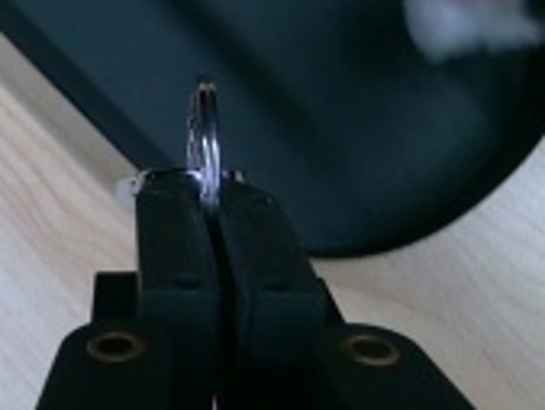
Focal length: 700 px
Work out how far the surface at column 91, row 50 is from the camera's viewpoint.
Looking through the camera, the surface at column 91, row 50 is about 9.6 in away.
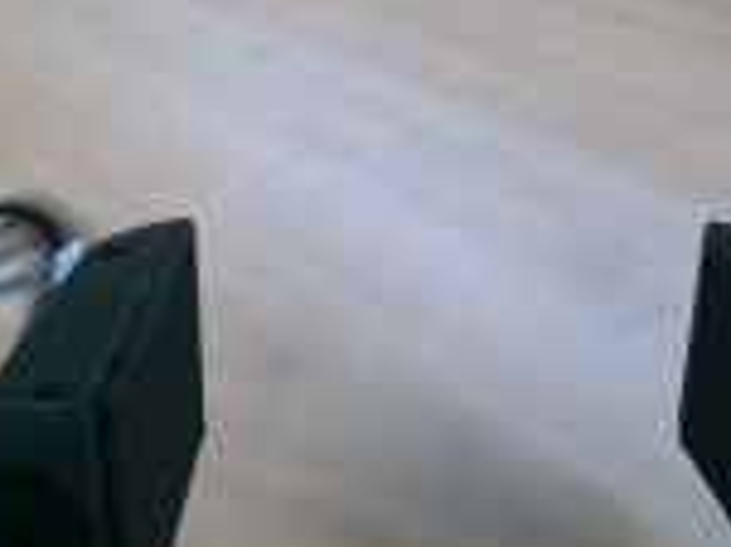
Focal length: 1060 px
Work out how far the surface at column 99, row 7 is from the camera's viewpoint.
Looking through the camera, the surface at column 99, row 7 is about 6.6 in away.
